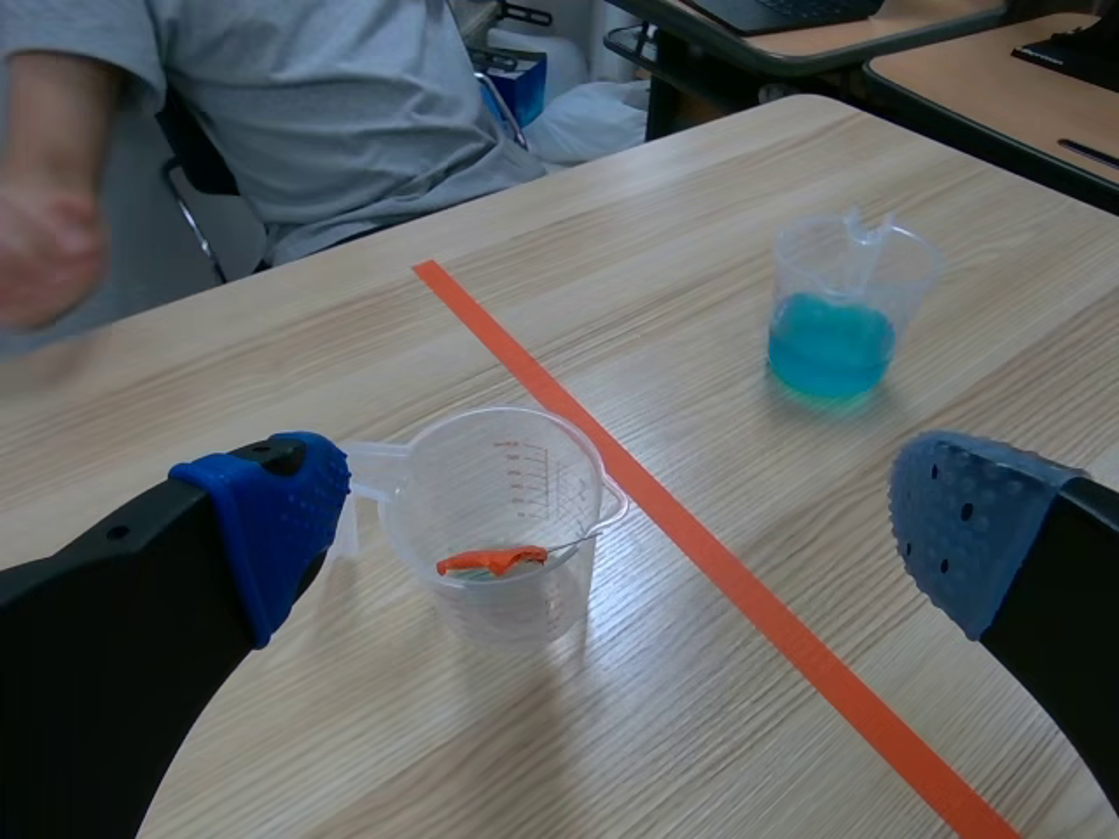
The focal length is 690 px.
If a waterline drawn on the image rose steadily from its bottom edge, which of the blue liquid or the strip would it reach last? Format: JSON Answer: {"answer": "the blue liquid"}
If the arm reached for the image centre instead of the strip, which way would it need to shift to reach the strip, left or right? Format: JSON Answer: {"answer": "right"}
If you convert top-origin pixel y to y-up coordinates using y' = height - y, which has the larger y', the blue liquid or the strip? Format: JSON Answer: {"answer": "the blue liquid"}
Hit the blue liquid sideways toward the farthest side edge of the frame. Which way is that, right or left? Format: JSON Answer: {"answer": "left"}
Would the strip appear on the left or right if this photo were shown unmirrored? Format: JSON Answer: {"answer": "right"}
